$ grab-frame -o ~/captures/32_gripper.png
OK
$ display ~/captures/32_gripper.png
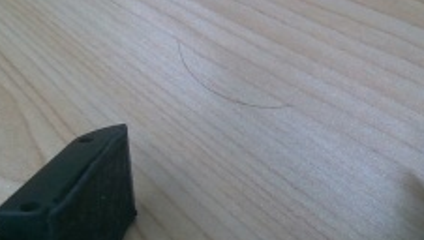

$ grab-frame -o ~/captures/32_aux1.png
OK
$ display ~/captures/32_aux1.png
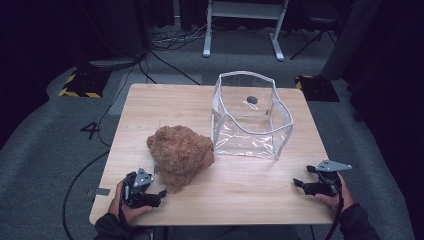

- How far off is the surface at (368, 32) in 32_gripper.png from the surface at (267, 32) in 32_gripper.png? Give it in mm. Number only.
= 34
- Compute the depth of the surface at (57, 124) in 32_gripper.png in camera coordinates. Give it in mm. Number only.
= 125
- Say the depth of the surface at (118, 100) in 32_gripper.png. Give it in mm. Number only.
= 128
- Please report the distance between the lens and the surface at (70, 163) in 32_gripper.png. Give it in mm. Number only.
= 75
